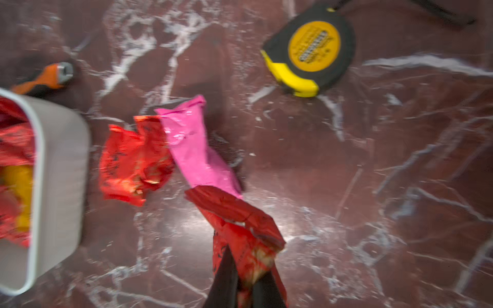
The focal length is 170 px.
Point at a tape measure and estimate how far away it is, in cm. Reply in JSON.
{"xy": [309, 53], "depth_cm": 15.5}
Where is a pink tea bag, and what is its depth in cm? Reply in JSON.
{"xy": [204, 169], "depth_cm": 17.4}
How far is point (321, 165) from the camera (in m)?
0.20
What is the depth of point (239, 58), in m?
0.20
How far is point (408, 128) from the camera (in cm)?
17.5
